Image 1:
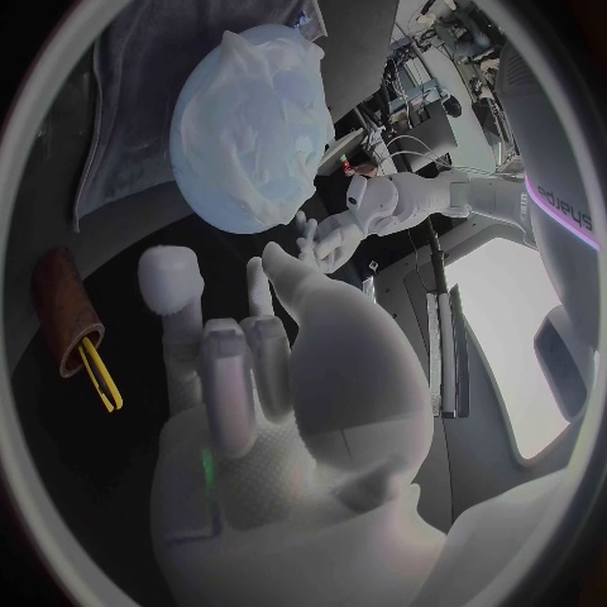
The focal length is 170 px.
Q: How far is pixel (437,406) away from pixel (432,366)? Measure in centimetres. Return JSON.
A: {"value_cm": 10.8}
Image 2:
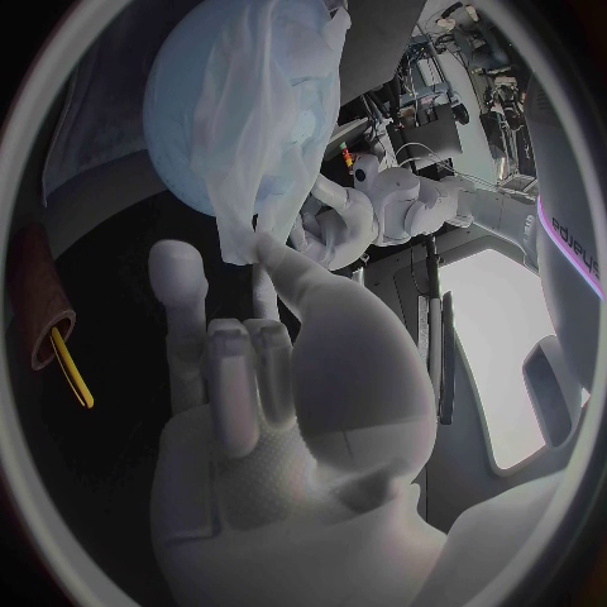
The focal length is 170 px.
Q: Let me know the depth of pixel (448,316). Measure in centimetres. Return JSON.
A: {"value_cm": 45.1}
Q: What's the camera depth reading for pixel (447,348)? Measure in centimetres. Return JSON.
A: {"value_cm": 42.8}
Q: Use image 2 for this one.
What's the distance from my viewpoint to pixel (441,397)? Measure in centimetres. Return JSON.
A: {"value_cm": 38.6}
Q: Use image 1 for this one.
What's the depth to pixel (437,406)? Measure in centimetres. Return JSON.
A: {"value_cm": 39.0}
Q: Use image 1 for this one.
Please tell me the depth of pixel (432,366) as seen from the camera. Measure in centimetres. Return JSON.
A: {"value_cm": 44.6}
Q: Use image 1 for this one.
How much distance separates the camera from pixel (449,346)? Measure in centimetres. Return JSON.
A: {"value_cm": 42.8}
